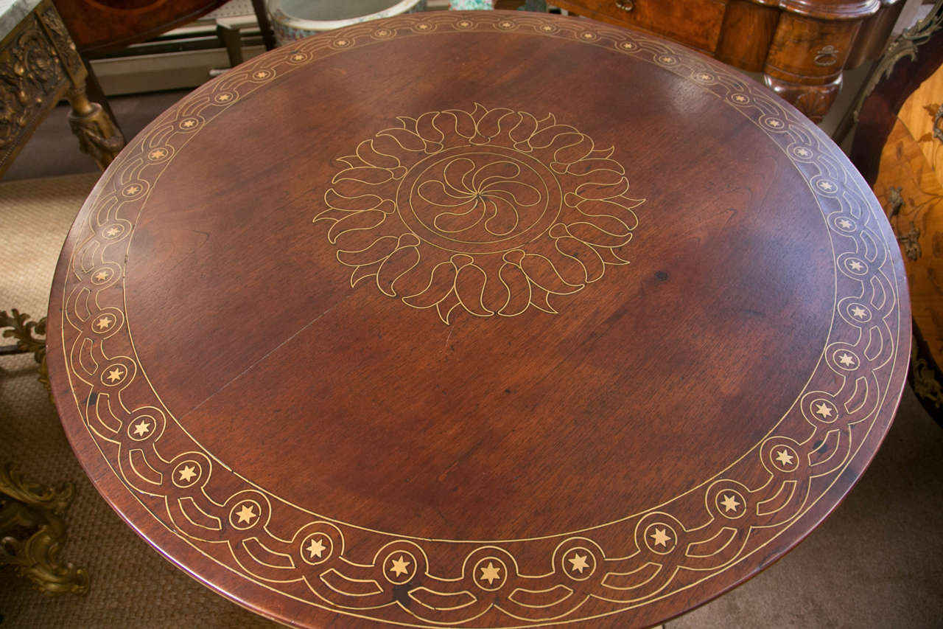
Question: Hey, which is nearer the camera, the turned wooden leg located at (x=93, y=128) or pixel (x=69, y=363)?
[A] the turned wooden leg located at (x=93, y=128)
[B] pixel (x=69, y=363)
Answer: B

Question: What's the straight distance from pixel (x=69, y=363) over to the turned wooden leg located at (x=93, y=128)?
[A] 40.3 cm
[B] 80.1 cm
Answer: B

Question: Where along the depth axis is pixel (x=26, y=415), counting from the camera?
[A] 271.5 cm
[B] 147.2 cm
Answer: B

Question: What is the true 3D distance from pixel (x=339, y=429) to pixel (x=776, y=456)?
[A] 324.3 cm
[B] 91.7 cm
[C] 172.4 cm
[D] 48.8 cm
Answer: D

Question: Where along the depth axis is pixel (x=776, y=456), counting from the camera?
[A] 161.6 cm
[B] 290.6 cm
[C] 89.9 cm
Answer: C

